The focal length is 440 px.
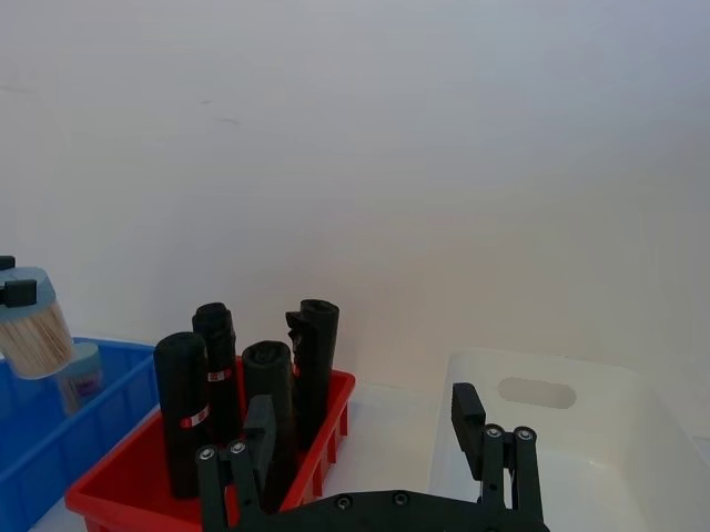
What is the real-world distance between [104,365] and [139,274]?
0.160 metres

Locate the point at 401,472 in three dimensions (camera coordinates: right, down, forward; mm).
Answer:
(51, 218, 460)

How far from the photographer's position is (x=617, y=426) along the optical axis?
1.456 ft

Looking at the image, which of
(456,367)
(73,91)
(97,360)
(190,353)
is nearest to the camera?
(190,353)

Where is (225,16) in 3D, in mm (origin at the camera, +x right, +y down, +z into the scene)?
(-155, -306, 528)

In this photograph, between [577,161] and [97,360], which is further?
[97,360]

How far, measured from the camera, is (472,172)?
0.504 metres

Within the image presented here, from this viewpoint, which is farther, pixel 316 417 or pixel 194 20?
pixel 194 20

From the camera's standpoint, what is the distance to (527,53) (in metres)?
0.455

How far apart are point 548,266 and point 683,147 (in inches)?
6.95

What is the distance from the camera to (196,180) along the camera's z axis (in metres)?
0.602

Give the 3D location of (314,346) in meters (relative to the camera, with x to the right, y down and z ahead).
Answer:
(-0.040, 0.083, 0.454)

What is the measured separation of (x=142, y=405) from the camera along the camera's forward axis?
0.524 m

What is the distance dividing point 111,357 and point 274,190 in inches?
12.00

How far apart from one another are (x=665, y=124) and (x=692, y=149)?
0.037 metres

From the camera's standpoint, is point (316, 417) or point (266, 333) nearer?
point (316, 417)

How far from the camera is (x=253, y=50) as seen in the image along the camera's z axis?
0.531m

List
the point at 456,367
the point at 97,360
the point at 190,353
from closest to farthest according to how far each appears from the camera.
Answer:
the point at 190,353
the point at 456,367
the point at 97,360

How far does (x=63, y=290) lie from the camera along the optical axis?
28.80 inches

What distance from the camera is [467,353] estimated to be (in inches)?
18.77

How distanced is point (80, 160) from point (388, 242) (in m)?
0.476

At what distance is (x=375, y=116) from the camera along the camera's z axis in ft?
1.691

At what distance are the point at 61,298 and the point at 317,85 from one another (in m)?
0.572
